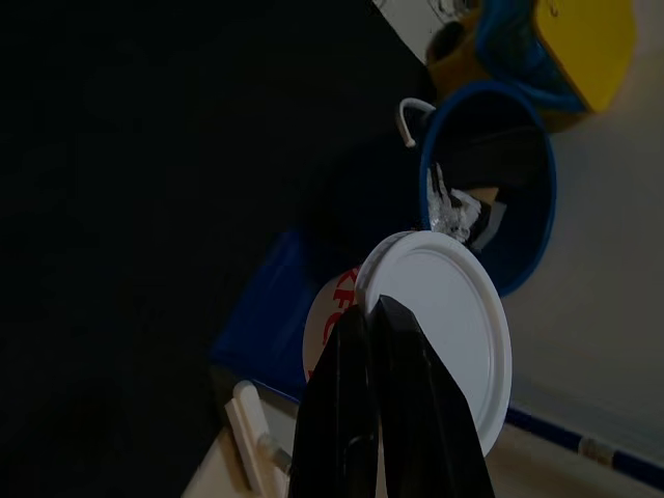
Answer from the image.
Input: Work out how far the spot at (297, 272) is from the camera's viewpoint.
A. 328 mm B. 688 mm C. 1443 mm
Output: B
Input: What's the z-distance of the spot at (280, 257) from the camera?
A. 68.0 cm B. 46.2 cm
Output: A
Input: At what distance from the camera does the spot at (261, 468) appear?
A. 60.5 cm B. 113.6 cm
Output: A
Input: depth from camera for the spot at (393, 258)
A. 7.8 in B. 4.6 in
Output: B
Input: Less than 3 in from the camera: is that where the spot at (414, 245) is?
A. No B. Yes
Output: A
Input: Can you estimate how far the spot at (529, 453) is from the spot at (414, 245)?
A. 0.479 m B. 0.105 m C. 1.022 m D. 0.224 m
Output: A
